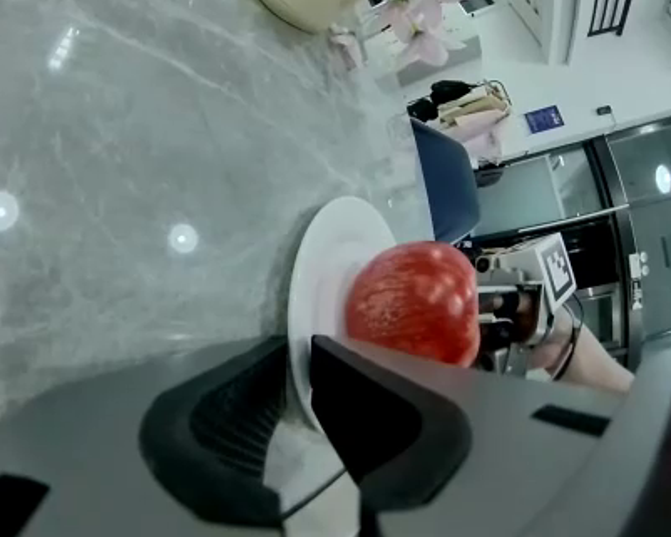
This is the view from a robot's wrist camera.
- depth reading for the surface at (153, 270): 7.2 centimetres
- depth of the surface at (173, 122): 7.5 centimetres
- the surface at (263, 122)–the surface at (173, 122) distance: 5.4 centimetres
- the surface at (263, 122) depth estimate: 11.7 centimetres
